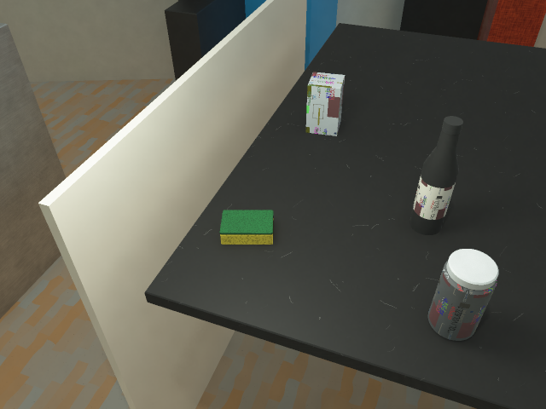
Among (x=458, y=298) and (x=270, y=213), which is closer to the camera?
(x=458, y=298)

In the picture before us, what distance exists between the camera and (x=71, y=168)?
2575 millimetres

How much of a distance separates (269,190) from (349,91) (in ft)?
1.57

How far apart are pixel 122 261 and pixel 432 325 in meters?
0.59

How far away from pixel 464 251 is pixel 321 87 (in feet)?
1.79

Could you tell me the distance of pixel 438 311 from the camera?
0.71 meters

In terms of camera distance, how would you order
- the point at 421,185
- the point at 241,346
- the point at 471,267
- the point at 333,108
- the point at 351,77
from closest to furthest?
1. the point at 471,267
2. the point at 421,185
3. the point at 333,108
4. the point at 351,77
5. the point at 241,346

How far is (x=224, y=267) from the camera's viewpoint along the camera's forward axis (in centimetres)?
84.9

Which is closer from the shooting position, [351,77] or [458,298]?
[458,298]

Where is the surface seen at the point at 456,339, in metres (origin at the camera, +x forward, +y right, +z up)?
(0.722, 0.277, -0.204)

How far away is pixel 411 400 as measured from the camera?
158.5 centimetres

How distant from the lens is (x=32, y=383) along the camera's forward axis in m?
1.65

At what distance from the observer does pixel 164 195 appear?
1.06 metres

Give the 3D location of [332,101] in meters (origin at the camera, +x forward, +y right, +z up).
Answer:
(1.101, 0.136, 0.236)

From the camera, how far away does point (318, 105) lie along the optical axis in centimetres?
111.5

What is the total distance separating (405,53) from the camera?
4.952 ft

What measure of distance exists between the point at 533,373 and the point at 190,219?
810 mm
